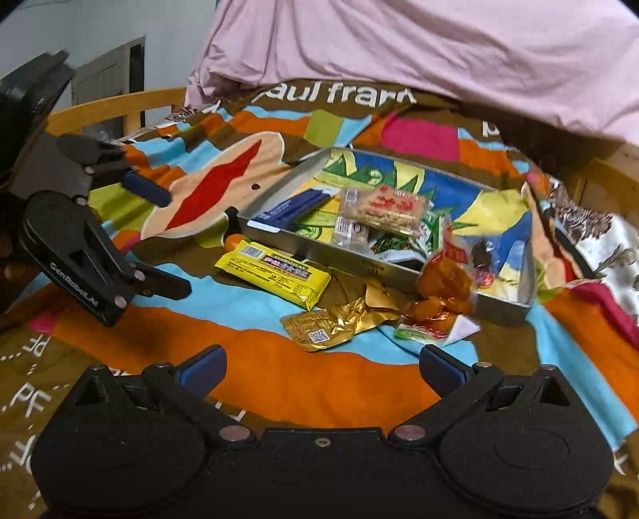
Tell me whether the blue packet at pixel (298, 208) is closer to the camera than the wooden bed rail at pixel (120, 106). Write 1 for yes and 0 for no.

1

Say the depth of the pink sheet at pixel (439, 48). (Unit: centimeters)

I'd estimate 48.1 centimeters.

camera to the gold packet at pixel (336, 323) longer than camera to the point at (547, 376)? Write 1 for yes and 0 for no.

1

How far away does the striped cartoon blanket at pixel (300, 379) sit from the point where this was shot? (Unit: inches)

Its depth is about 7.6 inches.

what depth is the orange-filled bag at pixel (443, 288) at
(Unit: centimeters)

I'd estimate 23.3 centimeters.

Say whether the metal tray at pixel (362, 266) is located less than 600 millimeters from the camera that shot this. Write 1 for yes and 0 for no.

1

